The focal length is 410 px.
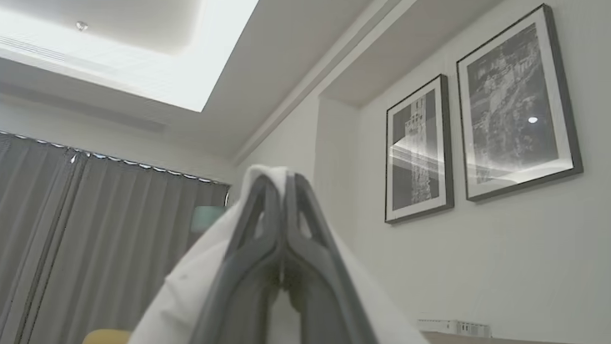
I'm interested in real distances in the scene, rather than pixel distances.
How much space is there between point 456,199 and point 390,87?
2.816 feet

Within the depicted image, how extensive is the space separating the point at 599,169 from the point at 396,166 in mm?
933

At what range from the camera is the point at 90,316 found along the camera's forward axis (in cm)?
328.3

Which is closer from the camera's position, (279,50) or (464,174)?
(464,174)

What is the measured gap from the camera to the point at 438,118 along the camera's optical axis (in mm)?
1809

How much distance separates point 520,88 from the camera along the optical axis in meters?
1.44

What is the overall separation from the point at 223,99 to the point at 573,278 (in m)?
2.54

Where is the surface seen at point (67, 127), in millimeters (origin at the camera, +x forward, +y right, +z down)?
(3569, -2180, -408)

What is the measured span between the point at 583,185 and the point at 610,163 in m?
0.09

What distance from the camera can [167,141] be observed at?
3.97m

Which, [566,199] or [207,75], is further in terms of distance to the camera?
[207,75]

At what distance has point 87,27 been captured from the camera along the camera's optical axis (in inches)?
103.17

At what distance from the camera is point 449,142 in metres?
1.72

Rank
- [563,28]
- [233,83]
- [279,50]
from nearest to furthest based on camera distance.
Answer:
[563,28], [279,50], [233,83]

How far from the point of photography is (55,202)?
337.4cm

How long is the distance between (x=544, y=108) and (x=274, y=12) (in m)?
1.45

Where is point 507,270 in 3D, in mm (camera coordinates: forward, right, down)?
(1362, 646, 316)

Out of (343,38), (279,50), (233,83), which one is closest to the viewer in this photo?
(343,38)

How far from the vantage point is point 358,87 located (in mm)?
2343

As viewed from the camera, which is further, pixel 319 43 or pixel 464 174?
pixel 319 43

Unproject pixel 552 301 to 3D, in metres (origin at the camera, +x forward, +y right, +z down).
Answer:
(1.202, 0.696, 0.366)

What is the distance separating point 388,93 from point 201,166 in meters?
2.37

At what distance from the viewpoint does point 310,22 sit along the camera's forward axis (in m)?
2.25
